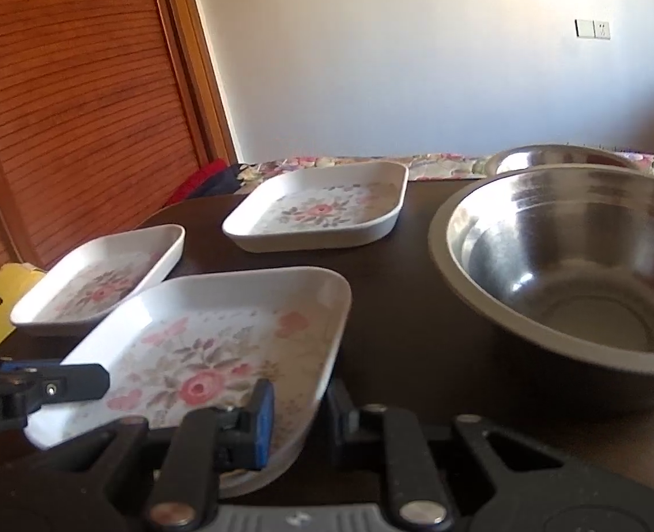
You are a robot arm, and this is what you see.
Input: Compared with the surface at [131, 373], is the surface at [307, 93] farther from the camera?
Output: Yes
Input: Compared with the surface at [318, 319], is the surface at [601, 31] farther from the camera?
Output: Yes
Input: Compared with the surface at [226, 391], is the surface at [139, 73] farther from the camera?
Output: Yes
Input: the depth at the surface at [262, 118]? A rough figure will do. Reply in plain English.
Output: The surface at [262, 118] appears at a camera distance of 221 cm.
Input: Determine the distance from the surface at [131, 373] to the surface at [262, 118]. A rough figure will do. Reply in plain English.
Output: The real-world distance between the surface at [131, 373] and the surface at [262, 118] is approximately 222 cm.
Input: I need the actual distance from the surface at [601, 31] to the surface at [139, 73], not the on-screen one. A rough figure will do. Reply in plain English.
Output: A string stretched from the surface at [601, 31] to the surface at [139, 73] would measure 185 cm.
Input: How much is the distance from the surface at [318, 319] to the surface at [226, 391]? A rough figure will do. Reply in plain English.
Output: The distance separating the surface at [318, 319] and the surface at [226, 391] is roughly 5 cm.
